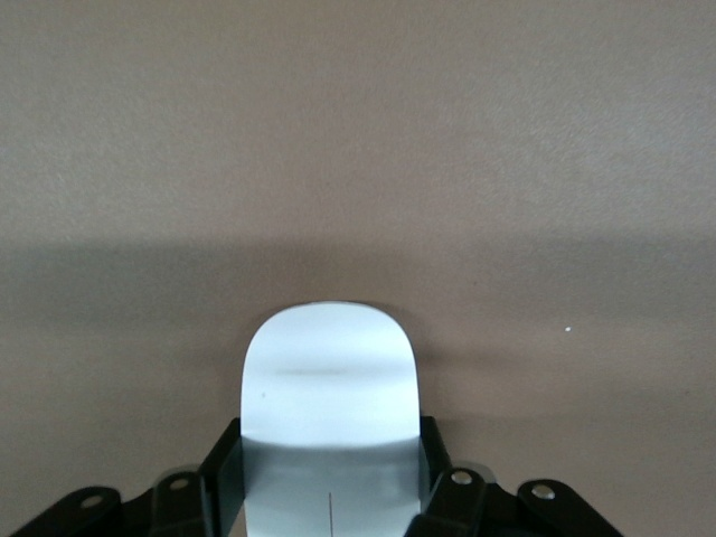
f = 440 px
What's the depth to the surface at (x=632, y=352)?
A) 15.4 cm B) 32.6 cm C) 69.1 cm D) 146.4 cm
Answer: A
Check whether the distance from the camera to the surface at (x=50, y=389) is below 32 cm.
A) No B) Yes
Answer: B
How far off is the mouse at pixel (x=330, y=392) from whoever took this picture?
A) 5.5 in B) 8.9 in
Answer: A
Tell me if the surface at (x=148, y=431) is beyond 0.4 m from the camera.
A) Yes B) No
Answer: B
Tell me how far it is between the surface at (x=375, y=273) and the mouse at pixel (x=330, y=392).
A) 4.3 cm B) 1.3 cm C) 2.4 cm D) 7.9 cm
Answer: A
